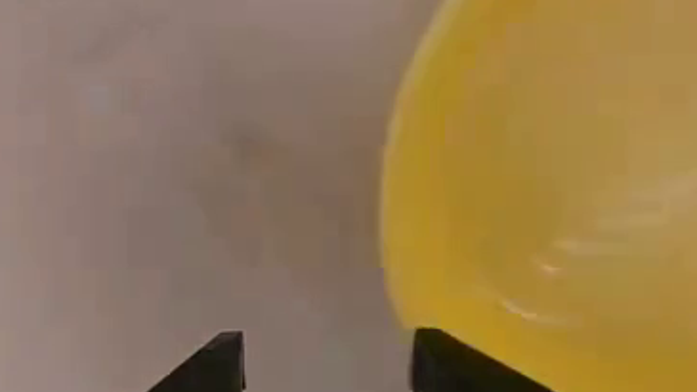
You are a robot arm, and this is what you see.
1. At what distance from the camera does the spot at [191, 201] appear? A rough figure will do. Answer in a sentence.
Along the camera's viewing axis, the spot at [191, 201] is 149 millimeters out.
2. What depth does the camera see the spot at [606, 276] at? A rough figure will do. Answer in a sentence.
The spot at [606, 276] sits 136 millimeters from the camera.
3. I need to know if the spot at [212, 370] is closer than 40 millimeters to the camera. (yes/no)
no
4. Depth-wise, the spot at [503, 301] or the spot at [23, 371]: which comes first? Answer in a sentence.
The nearer to the camera, of the spot at [503, 301] and the spot at [23, 371], is the spot at [503, 301].
5. Are the camera and the spot at [211, 182] more than 90 millimeters apart? (yes/no)
yes
